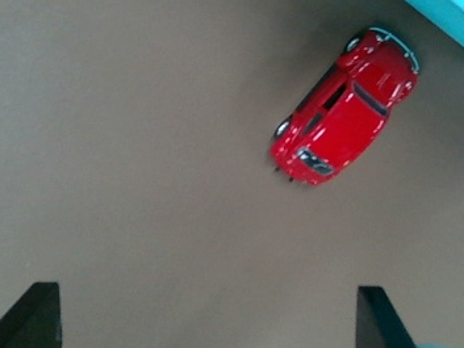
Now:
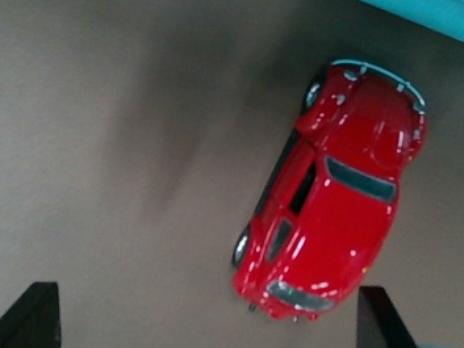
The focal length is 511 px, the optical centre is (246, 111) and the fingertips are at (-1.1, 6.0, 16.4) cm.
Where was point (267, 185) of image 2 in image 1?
[308, 94]
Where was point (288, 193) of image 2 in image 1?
[323, 99]
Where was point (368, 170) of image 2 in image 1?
[376, 96]
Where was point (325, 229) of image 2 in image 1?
[340, 124]
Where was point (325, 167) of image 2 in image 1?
[351, 87]
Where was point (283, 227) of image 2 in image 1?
[316, 117]
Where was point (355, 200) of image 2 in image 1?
[363, 111]
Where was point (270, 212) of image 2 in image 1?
[307, 108]
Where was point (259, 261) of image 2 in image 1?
[294, 137]
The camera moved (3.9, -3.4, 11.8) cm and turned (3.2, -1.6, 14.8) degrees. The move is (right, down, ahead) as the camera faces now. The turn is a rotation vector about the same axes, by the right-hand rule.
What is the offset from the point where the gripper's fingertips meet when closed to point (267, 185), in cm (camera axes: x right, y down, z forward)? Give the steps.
In image 1: (308, 94)
Lens distortion: small
Corrected for the turn = (308, 94) rotated by (-3.2, 1.6, -14.8) degrees = (320, 105)
Disparity in y = 105 - 185 = -80 px
Pixels from centre = 105 - 111 = -6 px
Depth = (focal length * move down - pixels from centre * move ahead) / disparity = (511 * (-3.4) - (-6) * 11.8) / (-80) = (-1737.4 - (-70.8)) / (-80) = -1666.6 / (-80) = 20.8 cm
Right of the camera = (x - centre x) * depth / focal length = (267 - 246) * 20.8 / 511 = 0.9 cm
Down from the camera = (y - centre y) * depth / focal length = (185 - 111) * 20.8 / 511 = 3.0 cm
From the fingertips = (right, down, depth) - fingertips = (0.9, 3.0, 20.8) - (-1.1, 6.0, 16.4) = (2.0, -3.0, 4.4) cm
Is that point where the fingertips would close? no
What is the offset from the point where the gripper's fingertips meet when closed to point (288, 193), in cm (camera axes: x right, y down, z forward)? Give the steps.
In image 1: (323, 99)
Lens distortion: small
Corrected for the turn = (323, 99) rotated by (-3.2, 1.6, -14.8) degrees = (335, 106)
Disparity in y = 106 - 193 = -87 px
Pixels from centre = 106 - 111 = -5 px
Depth = (focal length * move down - pixels from centre * move ahead) / disparity = (511 * (-3.4) - (-5) * 11.8) / (-87) = (-1737.4 - (-59)) / (-87) = -1678.4 / (-87) = 19.3 cm
Right of the camera = (x - centre x) * depth / focal length = (288 - 246) * 19.3 / 511 = 1.6 cm
Down from the camera = (y - centre y) * depth / focal length = (193 - 111) * 19.3 / 511 = 3.1 cm
From the fingertips = (right, down, depth) - fingertips = (1.6, 3.1, 19.3) - (-1.1, 6.0, 16.4) = (2.7, -2.9, 2.9) cm
Is that point where the fingertips would close? no
